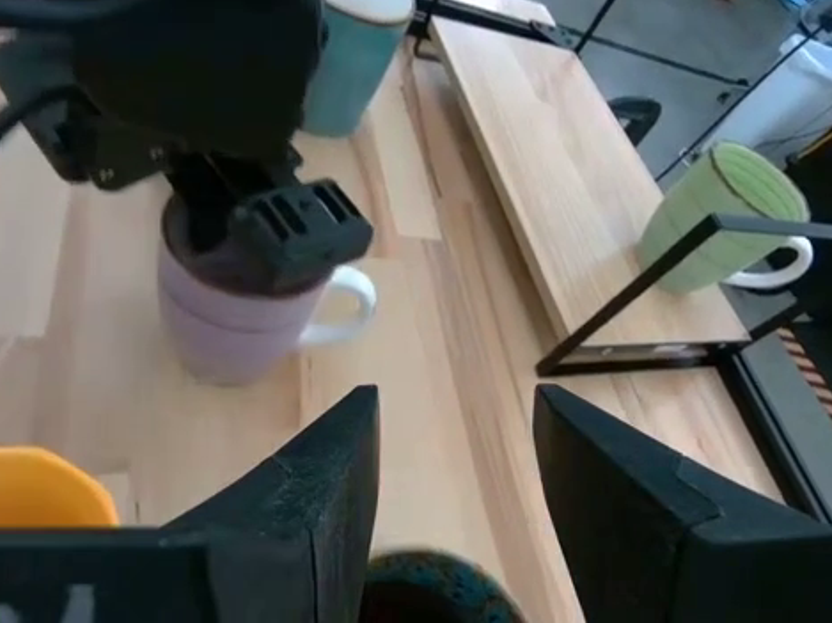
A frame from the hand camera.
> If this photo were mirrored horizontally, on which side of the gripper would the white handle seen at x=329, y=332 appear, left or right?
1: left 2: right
2
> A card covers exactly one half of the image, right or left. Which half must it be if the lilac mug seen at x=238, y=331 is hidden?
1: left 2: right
1
